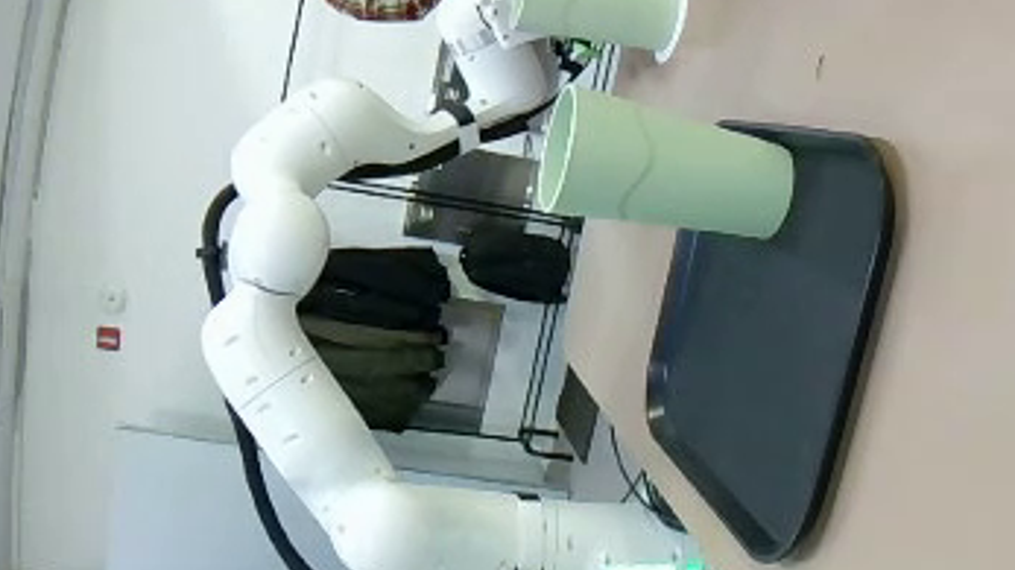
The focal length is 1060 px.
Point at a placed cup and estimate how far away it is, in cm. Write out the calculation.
Pixel: (624, 159)
Edge pixels: (546, 147), (790, 178)
Size in pixels = √((790 - 546)² + (178 - 147)²) = 246 px
Real size ≈ 16.6 cm
Depth = focal length × real size / size in pixels = 1060 × 16.6 / 246 = 71.5 cm
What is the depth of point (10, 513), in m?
4.439
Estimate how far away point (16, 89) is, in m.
3.683
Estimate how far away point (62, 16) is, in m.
3.864
